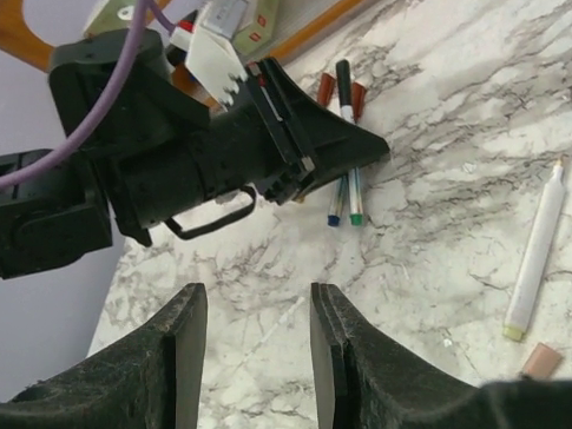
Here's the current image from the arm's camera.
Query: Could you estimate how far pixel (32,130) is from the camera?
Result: About 78.7 cm
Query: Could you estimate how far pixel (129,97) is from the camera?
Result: About 30.0 cm
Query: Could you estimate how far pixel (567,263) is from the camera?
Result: About 28.4 cm
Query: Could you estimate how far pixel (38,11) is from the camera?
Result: About 80.9 cm
